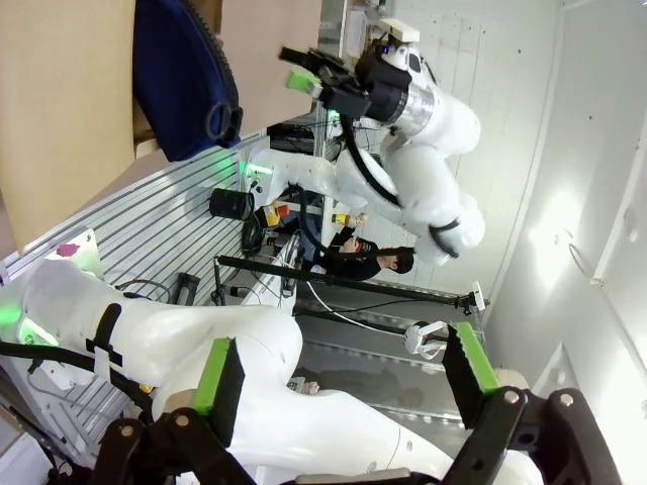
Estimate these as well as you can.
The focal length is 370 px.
Please tell me whether the spot at pixel (384, 123) or the spot at pixel (554, 378) is farther from the camera. Reply in plain English.
Answer:
The spot at pixel (554, 378) is the more distant one.
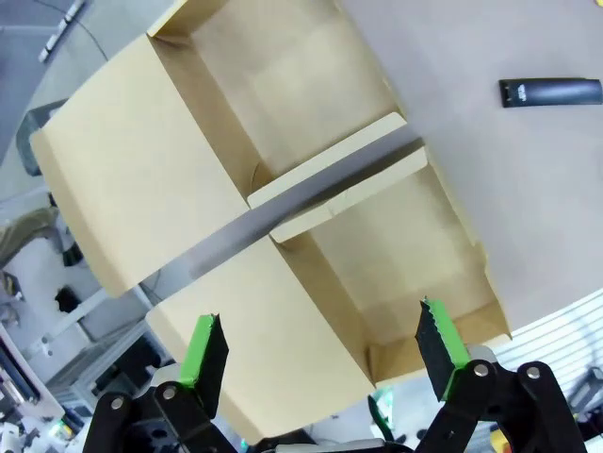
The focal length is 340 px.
Please tell me whether the spot at pixel (105, 227) or the spot at pixel (77, 375) is farther from the camera. Reply in plain English.
Answer:
The spot at pixel (77, 375) is the more distant one.
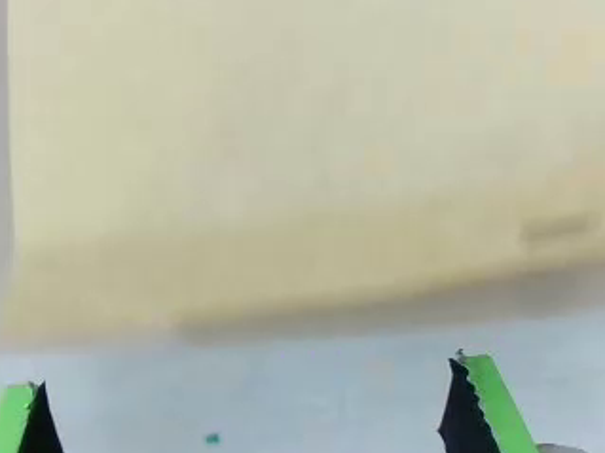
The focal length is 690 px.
Please tell me whether the spot at pixel (67, 190) or the spot at pixel (93, 378) is farther from the camera. Reply in plain English.
Answer:
The spot at pixel (93, 378) is the more distant one.
